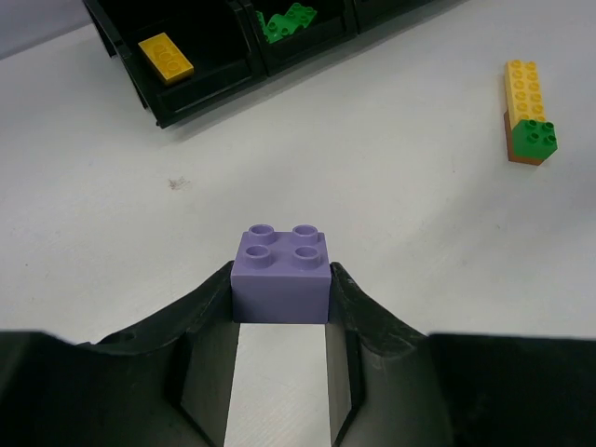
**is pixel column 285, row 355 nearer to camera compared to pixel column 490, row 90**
Yes.

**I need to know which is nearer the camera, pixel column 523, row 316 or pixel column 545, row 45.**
Pixel column 523, row 316.

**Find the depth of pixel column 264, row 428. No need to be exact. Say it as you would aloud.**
Two hundred sixty-one millimetres.

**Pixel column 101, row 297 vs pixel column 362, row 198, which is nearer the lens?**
Pixel column 101, row 297.

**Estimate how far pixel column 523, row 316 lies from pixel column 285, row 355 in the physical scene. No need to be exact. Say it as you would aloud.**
Two hundred two millimetres.

